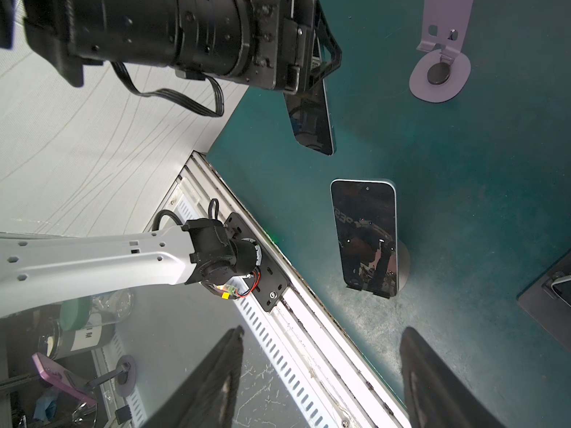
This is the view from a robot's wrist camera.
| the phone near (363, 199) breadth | 6.9 centimetres. |
